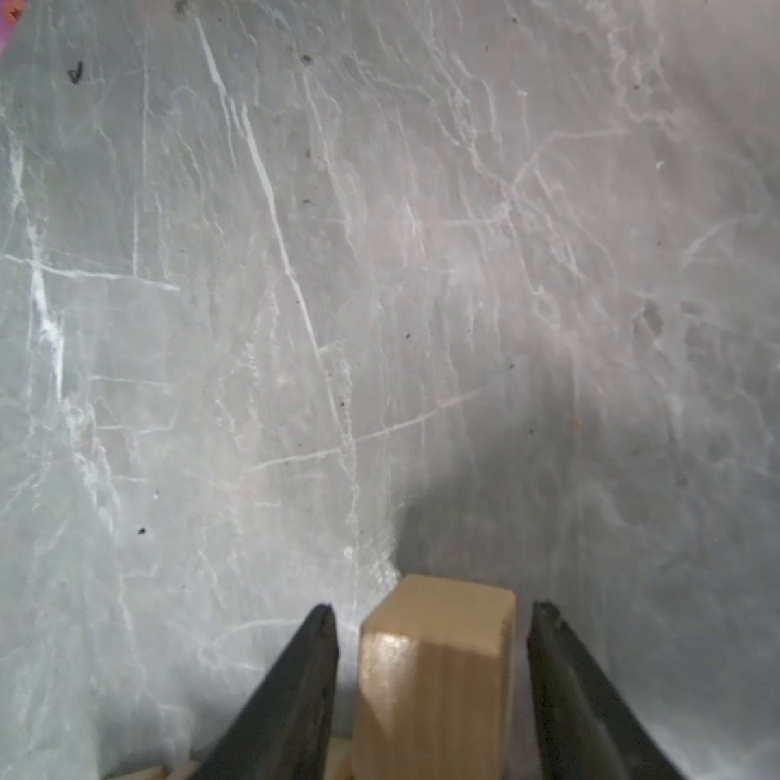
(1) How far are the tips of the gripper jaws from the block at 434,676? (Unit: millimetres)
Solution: 10 millimeters
